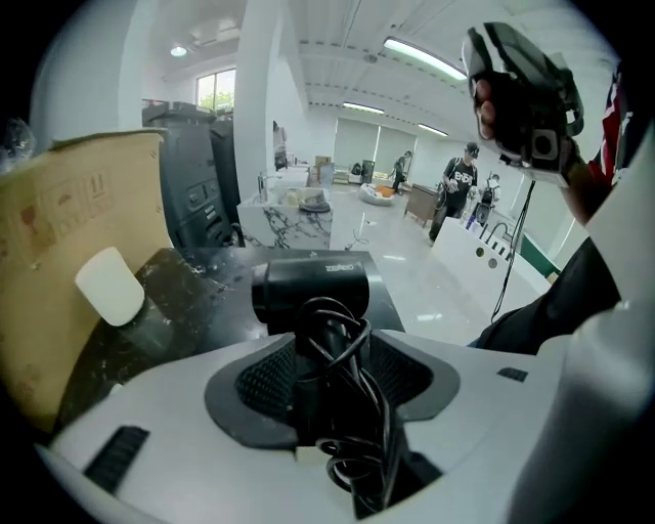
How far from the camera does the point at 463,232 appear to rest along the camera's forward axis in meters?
1.555

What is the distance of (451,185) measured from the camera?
1648 millimetres

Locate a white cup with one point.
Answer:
(108, 288)

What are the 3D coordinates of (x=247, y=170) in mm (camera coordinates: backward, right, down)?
(-874, -543, -594)

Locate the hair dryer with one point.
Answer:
(309, 292)

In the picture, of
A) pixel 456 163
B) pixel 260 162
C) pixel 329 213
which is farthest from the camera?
pixel 456 163

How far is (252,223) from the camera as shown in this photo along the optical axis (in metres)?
0.671

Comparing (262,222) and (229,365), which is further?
(262,222)

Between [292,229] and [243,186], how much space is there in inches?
23.21

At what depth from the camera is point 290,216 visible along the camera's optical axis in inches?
26.28

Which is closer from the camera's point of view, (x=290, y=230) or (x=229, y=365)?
(x=229, y=365)

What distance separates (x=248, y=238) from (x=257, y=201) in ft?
0.645

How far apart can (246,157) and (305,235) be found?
0.713 meters

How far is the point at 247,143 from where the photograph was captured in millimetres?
793

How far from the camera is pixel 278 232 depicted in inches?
27.81

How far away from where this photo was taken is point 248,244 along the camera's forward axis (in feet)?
2.366

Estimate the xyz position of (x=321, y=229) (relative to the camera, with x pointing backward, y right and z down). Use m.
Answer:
(-0.712, -0.033, -0.140)

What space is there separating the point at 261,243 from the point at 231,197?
566mm

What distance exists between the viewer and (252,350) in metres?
0.077
